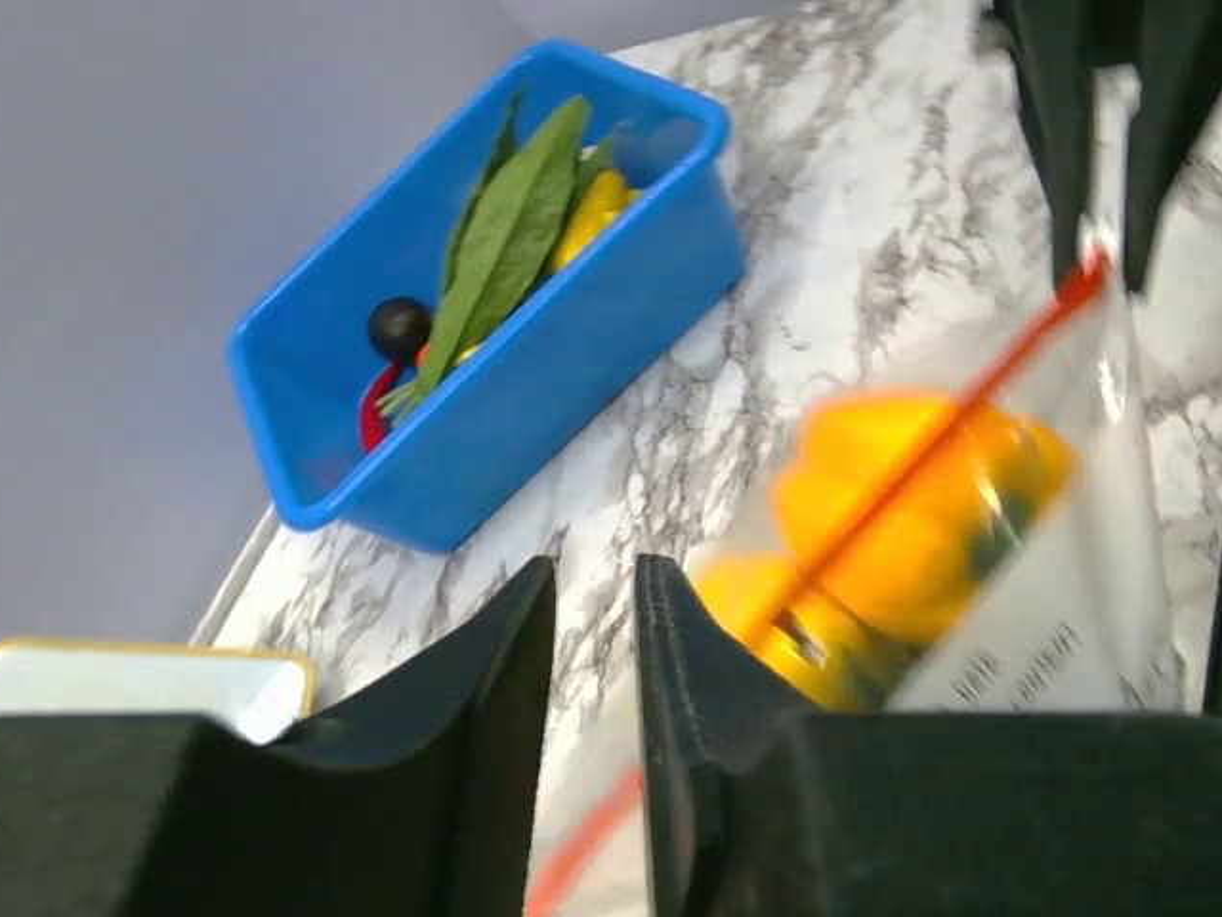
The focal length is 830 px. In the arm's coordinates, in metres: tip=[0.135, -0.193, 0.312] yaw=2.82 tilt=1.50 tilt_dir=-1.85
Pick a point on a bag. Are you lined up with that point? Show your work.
Bag: pixel (1060, 574)
Spot straight below the gripper: (942, 850)
Offset right in the image ≈ 0.075 m
Offset up in the image ≈ 0.015 m
Image right, in the arm's axes = (cos(yaw), sin(yaw)) = (cos(2.82), sin(2.82)) = (-0.949, 0.316)
Image up, in the arm's axes = (-sin(yaw), cos(yaw)) = (-0.316, -0.949)
Move = offset right × image right + offset up × image up = 0.075 × (-0.949, 0.316) + 0.015 × (-0.316, -0.949) = (-0.076, 0.009) m
Goal = tip + move = (0.135, -0.193) + (-0.076, 0.009) = (0.059, -0.184) m
Length of the move = √((-0.076)² + 0.009²) = 0.077 m
Lined up (within 0.02 m)? 0.077 ≥ 0.02, so no
